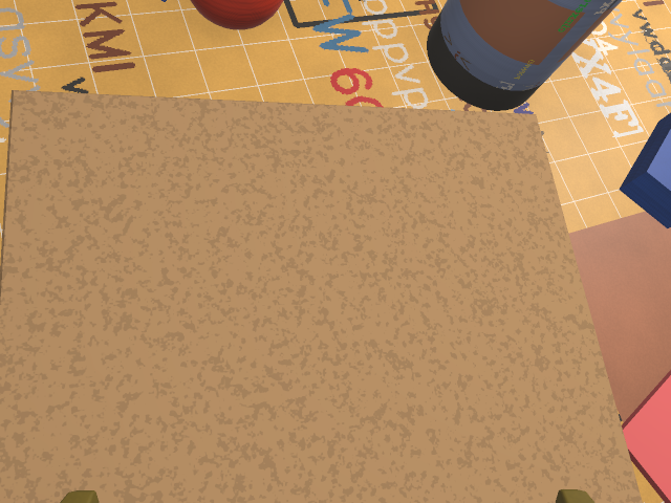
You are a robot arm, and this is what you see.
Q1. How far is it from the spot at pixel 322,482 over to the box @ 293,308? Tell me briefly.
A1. Just about 2.0 inches.

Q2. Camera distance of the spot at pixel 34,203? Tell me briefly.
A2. Close to 6.7 inches.

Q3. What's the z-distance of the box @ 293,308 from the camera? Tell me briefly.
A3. Looks like 7.1 inches.

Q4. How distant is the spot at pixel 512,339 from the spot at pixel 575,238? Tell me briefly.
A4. Approximately 2.9 inches.

